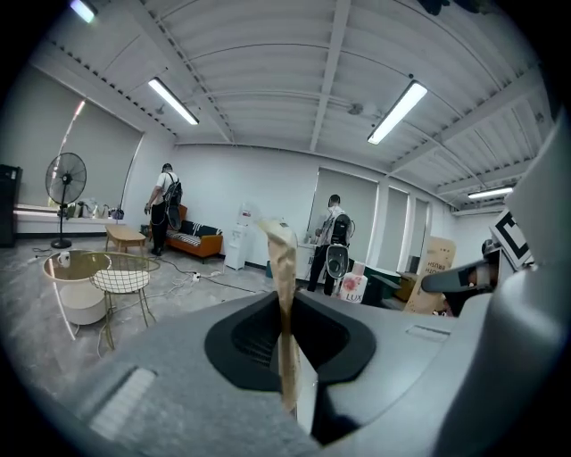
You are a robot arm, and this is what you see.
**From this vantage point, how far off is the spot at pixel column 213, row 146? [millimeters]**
3017mm

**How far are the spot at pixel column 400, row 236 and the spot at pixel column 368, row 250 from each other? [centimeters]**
99.0cm

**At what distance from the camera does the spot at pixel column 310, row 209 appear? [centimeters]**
291.5cm

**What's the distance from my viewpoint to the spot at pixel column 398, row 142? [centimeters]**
178.6cm

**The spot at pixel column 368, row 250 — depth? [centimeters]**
286.5cm

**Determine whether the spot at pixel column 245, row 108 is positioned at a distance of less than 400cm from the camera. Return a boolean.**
True

